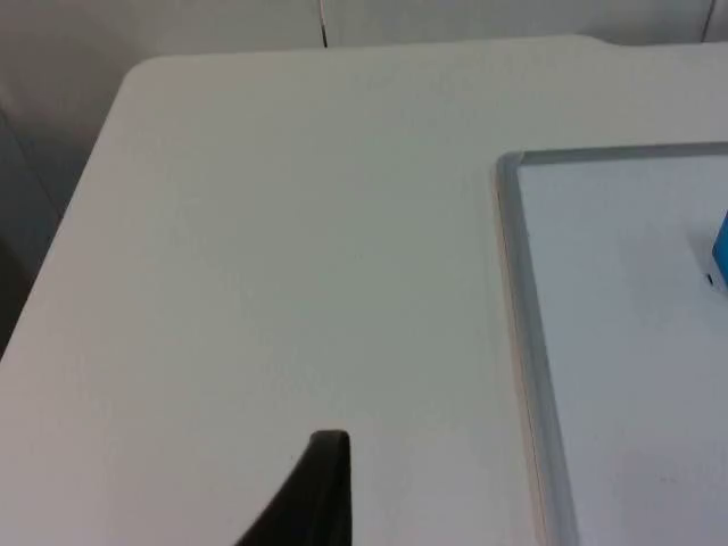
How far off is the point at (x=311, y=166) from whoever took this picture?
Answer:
622 mm from the camera.
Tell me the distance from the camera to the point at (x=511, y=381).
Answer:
Approximately 458 mm.
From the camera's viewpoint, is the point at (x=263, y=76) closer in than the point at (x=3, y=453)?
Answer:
No.
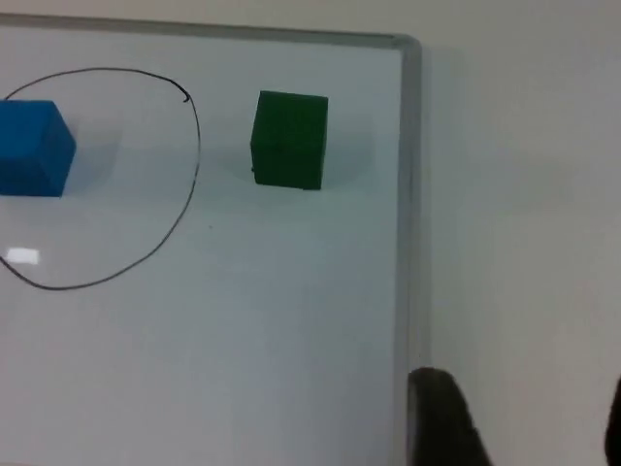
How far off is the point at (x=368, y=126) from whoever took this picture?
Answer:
475 mm from the camera.
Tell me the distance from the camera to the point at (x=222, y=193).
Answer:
Approximately 445 mm.
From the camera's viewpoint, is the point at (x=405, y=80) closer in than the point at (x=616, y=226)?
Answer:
No.
